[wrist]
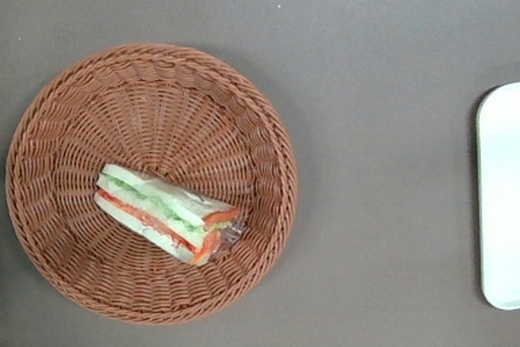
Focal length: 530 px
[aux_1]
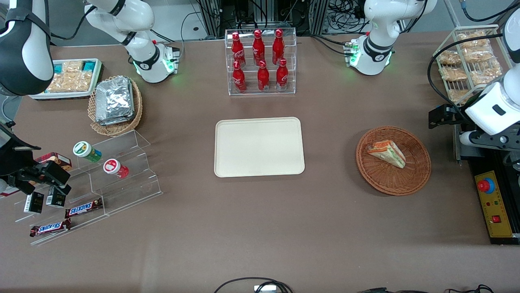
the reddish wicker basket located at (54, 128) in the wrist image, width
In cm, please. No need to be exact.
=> 29 cm
